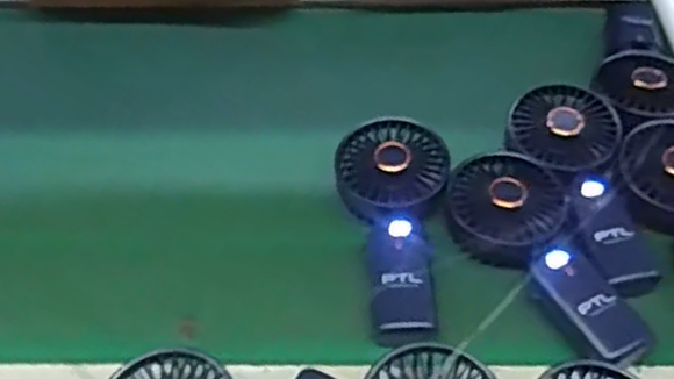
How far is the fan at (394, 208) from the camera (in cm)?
62.1
